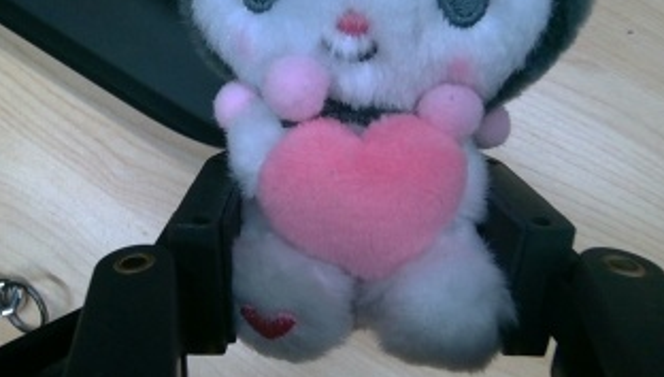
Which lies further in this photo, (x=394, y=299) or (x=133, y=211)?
(x=133, y=211)

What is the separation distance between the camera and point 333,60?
7.9cm

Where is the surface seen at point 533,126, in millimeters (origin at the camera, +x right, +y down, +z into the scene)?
(98, -30, 229)

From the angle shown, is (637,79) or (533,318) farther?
(637,79)

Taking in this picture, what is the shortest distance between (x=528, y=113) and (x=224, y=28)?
186mm

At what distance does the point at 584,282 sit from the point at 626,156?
0.194 m

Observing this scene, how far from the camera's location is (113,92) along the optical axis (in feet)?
0.737

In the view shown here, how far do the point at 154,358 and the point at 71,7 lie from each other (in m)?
0.235

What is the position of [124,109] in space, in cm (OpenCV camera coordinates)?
(-10.5, -4.0, 22.8)

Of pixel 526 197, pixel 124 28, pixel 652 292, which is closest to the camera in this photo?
pixel 652 292

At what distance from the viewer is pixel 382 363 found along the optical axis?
227 mm

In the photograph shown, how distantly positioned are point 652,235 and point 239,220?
8.75 inches

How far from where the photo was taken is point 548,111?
9.00 inches

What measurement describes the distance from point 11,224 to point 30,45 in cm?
9.2

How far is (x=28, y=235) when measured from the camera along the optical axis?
0.747ft

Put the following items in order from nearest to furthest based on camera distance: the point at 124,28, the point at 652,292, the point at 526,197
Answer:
the point at 652,292
the point at 526,197
the point at 124,28

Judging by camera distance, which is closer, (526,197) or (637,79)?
(526,197)

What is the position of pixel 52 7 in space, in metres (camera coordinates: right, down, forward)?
(-0.144, -0.093, 0.226)

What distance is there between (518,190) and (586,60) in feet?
0.583

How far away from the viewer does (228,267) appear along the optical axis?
0.080 metres

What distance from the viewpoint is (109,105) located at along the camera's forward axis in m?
0.228

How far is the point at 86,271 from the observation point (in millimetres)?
228

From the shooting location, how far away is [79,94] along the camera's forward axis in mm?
228
